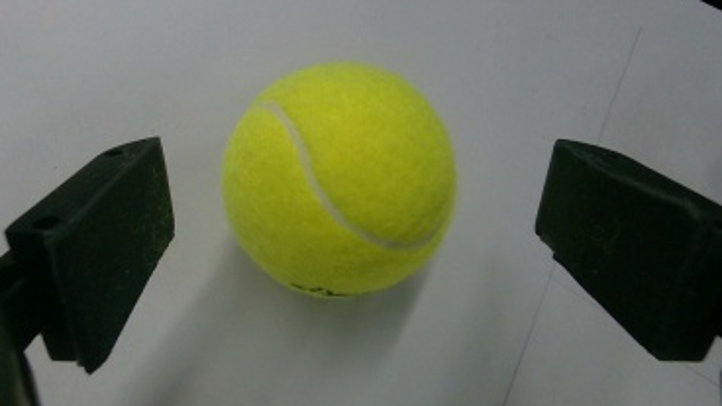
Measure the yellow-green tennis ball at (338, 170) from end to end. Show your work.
Actual span ≈ 5.8 cm
Endpoints: (338, 63), (338, 295)
Apparent span = 295 - 63 = 232 px
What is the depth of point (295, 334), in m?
0.133
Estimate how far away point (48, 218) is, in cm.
6.6
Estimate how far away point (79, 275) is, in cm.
6.5
